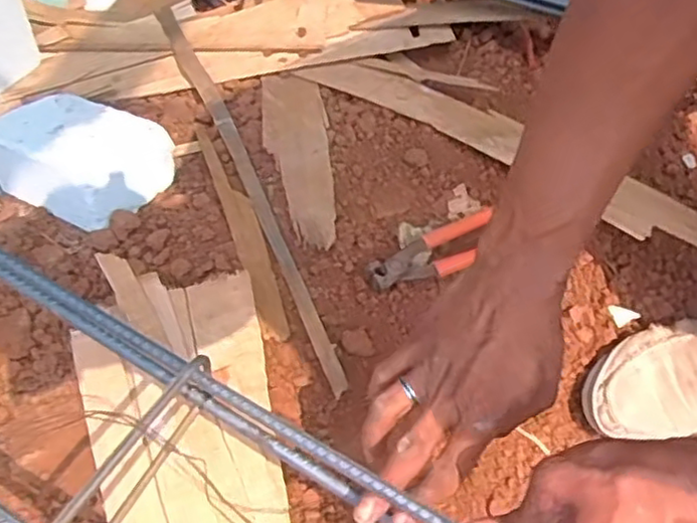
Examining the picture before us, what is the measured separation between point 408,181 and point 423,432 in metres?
0.35

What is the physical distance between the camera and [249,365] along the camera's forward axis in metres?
0.54

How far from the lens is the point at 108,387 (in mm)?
514

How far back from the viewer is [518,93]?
80.5cm

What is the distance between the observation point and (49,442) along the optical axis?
517 millimetres

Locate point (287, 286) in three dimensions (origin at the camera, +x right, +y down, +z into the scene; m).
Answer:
(-0.057, 0.023, 0.614)

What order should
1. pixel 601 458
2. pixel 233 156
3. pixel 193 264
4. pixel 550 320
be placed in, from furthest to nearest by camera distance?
pixel 233 156, pixel 193 264, pixel 550 320, pixel 601 458

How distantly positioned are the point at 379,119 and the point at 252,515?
0.45 metres

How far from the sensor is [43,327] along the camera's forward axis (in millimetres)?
570

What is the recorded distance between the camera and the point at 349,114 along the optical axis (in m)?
0.76

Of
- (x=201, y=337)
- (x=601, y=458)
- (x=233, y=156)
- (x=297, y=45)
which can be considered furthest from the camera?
(x=297, y=45)

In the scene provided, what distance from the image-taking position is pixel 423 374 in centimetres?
44.2

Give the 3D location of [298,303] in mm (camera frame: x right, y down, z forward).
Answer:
(-46, 38, 607)

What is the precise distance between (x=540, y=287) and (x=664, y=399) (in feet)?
1.10

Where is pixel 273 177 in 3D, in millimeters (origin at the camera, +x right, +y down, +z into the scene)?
(-81, -90, 716)

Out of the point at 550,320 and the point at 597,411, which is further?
the point at 597,411

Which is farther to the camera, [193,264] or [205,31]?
[205,31]

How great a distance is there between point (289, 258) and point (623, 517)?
0.38 m

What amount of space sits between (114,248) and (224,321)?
15.8 cm

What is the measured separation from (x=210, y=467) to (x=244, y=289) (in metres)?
0.14

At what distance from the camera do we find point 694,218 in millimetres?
690

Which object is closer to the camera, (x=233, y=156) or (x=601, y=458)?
(x=601, y=458)

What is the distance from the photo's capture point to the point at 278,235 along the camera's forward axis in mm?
659
